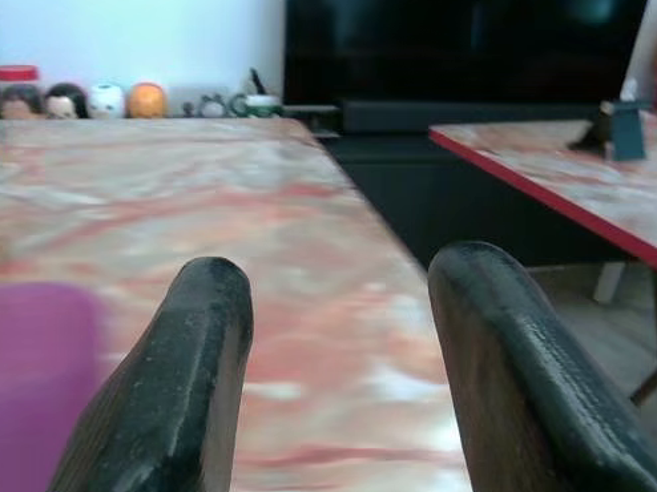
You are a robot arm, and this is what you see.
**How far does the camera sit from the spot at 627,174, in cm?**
70.2 cm

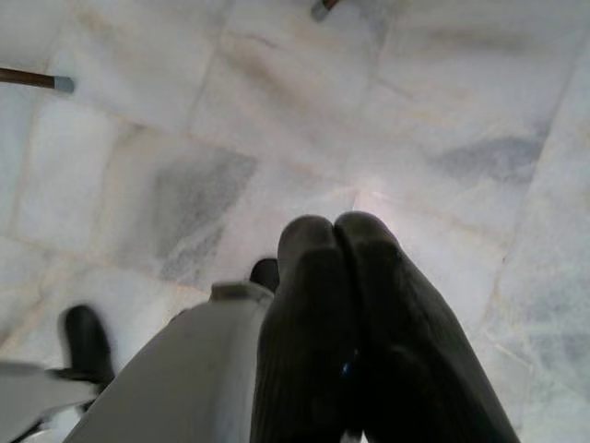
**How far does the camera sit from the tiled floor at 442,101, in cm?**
65.1 cm

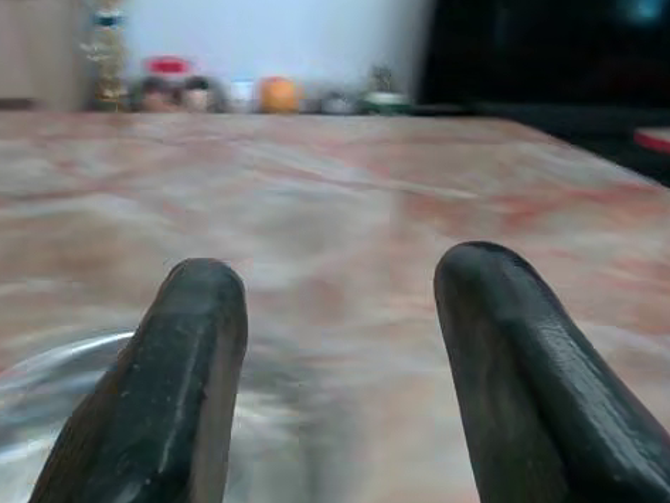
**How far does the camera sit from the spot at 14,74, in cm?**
85.3 cm

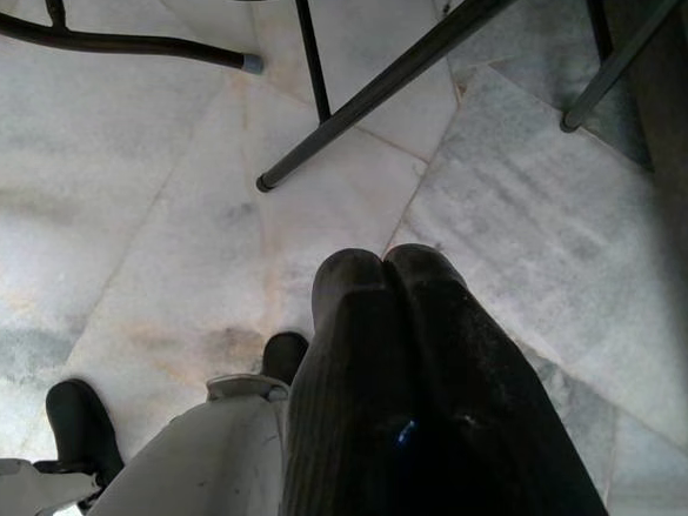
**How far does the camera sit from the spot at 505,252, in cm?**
66.3 cm

